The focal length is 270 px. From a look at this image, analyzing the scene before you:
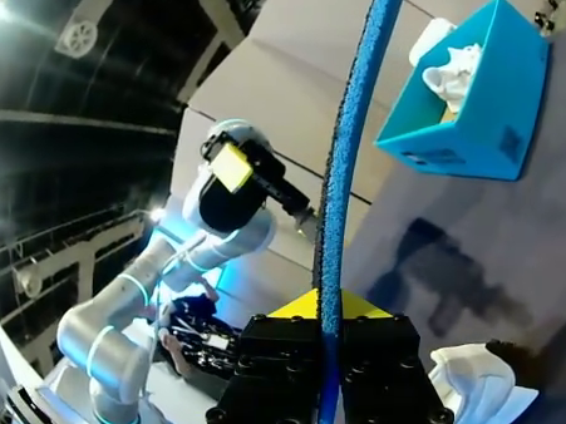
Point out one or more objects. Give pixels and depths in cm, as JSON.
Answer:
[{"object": "insole", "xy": [359, 98], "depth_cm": 6.9}]

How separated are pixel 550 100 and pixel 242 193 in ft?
1.56

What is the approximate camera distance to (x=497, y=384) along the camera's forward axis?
0.12m

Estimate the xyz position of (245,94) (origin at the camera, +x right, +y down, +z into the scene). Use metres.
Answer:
(-0.271, -0.760, 1.609)

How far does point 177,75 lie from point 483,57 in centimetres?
519.9

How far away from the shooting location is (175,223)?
81.57 inches

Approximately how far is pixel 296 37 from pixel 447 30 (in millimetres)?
1078

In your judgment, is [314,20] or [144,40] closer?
[314,20]

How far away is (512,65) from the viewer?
231mm

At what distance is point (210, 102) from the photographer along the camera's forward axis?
1576 mm

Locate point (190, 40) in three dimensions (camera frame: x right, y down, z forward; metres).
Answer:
(-1.872, -3.051, 3.919)

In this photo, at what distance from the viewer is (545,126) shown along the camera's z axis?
0.22m

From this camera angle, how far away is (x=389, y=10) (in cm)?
5.7

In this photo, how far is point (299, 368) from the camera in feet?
0.23

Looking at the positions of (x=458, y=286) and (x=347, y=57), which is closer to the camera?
(x=458, y=286)

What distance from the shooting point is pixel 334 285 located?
8.6cm

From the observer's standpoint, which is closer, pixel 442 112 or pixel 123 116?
pixel 442 112

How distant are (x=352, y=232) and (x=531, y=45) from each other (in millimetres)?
1539
